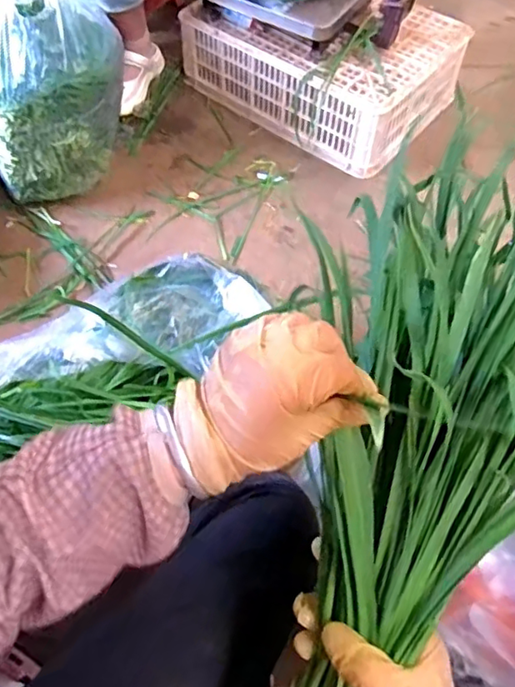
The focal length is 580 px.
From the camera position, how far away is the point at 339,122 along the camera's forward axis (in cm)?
116.2

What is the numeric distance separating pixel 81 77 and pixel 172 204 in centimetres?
31.2

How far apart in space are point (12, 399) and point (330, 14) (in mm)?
965

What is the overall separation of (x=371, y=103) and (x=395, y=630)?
1.013m

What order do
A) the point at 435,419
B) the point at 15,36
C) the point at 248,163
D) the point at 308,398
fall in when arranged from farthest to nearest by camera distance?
the point at 248,163
the point at 15,36
the point at 435,419
the point at 308,398

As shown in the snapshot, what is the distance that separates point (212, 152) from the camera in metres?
1.281

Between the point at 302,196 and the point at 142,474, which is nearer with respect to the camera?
the point at 142,474

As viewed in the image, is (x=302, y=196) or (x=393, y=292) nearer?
(x=393, y=292)

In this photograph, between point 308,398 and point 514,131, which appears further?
point 514,131

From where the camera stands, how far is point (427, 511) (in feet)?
1.174

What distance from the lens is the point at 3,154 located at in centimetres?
104.8

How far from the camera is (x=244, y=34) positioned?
122.1cm

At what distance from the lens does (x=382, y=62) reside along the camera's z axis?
1.148m

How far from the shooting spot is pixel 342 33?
1204 mm

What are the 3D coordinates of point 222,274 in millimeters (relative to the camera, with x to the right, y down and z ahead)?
(-55, -106, 853)

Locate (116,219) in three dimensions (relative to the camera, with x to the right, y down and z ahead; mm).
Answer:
(-300, -264, 1179)

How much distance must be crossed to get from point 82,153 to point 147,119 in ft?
0.878

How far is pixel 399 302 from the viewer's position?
0.377 meters

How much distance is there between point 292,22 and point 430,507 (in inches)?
42.51

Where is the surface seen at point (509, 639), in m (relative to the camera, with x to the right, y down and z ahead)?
(0.218, 0.253, 0.545)

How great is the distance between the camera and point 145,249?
44.88 inches

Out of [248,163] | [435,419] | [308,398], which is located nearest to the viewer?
[308,398]

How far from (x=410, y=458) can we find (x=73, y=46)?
928 mm
